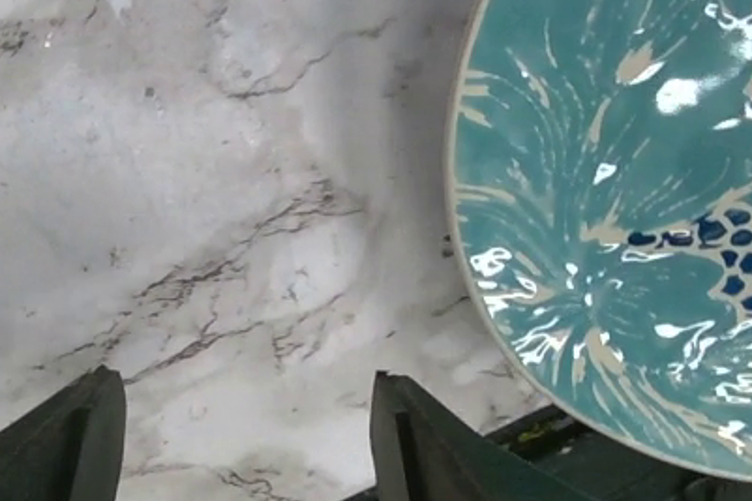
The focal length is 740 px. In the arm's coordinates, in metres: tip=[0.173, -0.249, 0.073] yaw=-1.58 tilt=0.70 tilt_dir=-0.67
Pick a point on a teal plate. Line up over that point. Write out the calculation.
Teal plate: pixel (662, 121)
Spot straight below the gripper: (146, 294)
Error right in the picture ~ 0.120 m
Error up in the picture ~ 0.048 m
Picture right, in the arm's axes = (cos(yaw), sin(yaw)) = (cos(-1.58), sin(-1.58)) = (-0.009, -1.000)
Picture up, in the arm's axes = (-sin(yaw), cos(yaw)) = (1.000, -0.009)
Move = error right * picture right + error up * picture up = 0.120 * (-0.009, -1.000) + 0.048 * (1.000, -0.009) = (0.047, -0.120) m
New position = tip + move = (0.173, -0.249) + (0.047, -0.120) = (0.220, -0.369) m
Length of the move = sqrt(0.047**2 + (-0.120)**2) = 0.129 m
Lined up before moving (within 0.02 m)? 0.129 >= 0.02, so no
